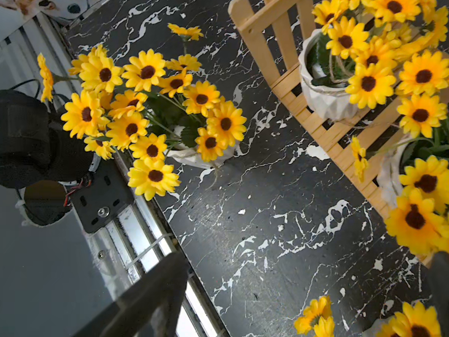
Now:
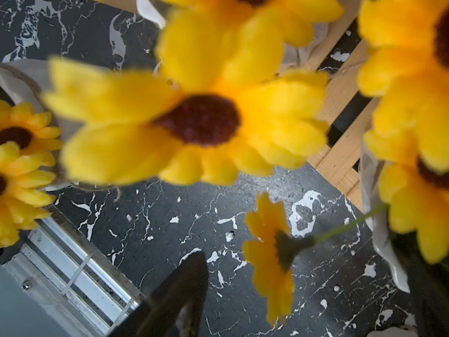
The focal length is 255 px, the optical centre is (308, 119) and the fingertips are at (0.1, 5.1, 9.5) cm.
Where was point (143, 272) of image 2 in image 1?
[204, 253]
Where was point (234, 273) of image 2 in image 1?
[277, 260]
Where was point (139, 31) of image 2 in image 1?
[253, 92]
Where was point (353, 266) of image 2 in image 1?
[367, 260]
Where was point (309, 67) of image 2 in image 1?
[352, 122]
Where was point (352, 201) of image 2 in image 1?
[371, 203]
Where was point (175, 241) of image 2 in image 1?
[237, 228]
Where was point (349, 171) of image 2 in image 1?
[370, 183]
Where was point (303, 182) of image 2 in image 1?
[338, 193]
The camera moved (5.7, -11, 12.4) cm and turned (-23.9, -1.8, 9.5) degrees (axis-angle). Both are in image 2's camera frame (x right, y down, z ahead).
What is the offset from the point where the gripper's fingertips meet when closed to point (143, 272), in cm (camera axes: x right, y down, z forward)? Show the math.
Match in image 1: (204, 253)
Lens distortion: small
With the camera's turn undone = (204, 253) rotated by (23.9, 1.8, -9.5) degrees = (237, 148)
Shift in y = 148 - 272 = -124 px
Pixels from centre = 148 - 119 = 29 px
Depth = (focal length × move down - pixels from centre × move ahead) / shift = (255 × (-11) - 29 × 12.4) / (-124) = (-2805 - 359.6) / (-124) = -3164.6 / (-124) = 25.5 cm
Right of the camera ≈ -16.4 cm
Down from the camera ≈ 14.2 cm
From the fingertips = (right, down, depth) - fingertips = (-16.4, 14.2, 25.5) - (0.1, 5.1, 9.5) = (-16.5, 9.1, 16.0) cm
Would closing now pinch that exact spot? no
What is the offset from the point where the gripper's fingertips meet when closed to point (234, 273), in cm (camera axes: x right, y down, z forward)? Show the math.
Match in image 1: (277, 260)
Lens distortion: small
With the camera's turn undone = (277, 260) rotated by (23.9, 1.8, -9.5) degrees = (301, 144)
Shift in y = 144 - 273 = -129 px
Pixels from centre = 144 - 119 = 25 px
Depth = (focal length × move down - pixels from centre × move ahead) / shift = (255 × (-11) - 25 × 12.4) / (-129) = (-2805 - 310) / (-129) = -3115 / (-129) = 24.1 cm
Right of the camera ≈ -7.0 cm
Down from the camera ≈ 13.6 cm
From the fingertips = (right, down, depth) - fingertips = (-7.0, 13.6, 24.1) - (0.1, 5.1, 9.5) = (-7.1, 8.5, 14.6) cm
Would closing now pinch that exact spot? no
